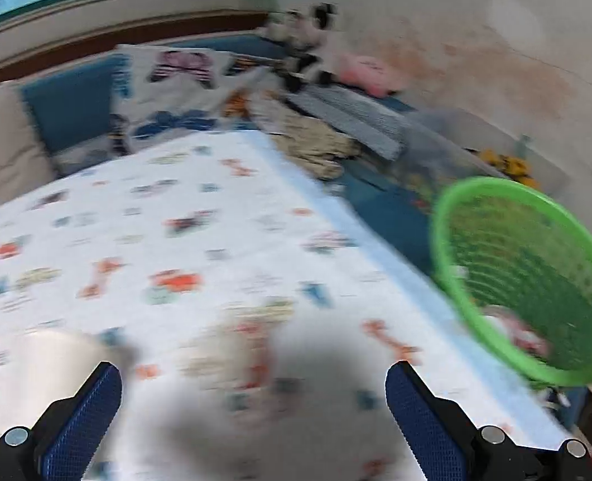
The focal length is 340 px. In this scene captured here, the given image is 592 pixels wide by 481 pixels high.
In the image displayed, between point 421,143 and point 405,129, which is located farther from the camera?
point 405,129

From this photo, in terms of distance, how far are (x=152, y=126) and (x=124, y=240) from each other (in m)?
0.785

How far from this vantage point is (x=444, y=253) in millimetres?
297

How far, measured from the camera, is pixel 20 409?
0.126 metres

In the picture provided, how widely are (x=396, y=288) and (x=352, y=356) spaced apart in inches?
3.29

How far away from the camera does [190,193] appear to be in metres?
0.381

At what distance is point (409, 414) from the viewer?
0.092m

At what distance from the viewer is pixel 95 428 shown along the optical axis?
0.076 m

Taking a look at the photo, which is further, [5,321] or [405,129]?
[405,129]

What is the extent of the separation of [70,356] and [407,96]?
48.66 inches

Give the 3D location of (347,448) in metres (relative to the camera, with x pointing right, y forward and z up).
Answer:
(0.037, 0.189, -0.130)

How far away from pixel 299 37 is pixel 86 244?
1186 mm

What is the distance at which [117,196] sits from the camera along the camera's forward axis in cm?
36.9

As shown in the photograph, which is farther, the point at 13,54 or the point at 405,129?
the point at 13,54

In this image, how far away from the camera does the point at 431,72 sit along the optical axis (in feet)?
3.231

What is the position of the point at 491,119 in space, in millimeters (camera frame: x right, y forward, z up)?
(603, 879, 373)

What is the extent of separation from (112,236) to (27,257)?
0.103 meters

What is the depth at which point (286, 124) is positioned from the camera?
3.522ft

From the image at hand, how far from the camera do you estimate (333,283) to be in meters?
0.295

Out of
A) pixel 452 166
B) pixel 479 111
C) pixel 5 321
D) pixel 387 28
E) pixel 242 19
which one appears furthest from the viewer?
pixel 242 19

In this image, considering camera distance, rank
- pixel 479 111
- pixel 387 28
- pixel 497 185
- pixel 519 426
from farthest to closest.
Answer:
1. pixel 387 28
2. pixel 479 111
3. pixel 497 185
4. pixel 519 426

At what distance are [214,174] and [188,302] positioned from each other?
0.658 ft

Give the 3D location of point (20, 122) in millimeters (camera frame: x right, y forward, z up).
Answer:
(-799, 739, 382)
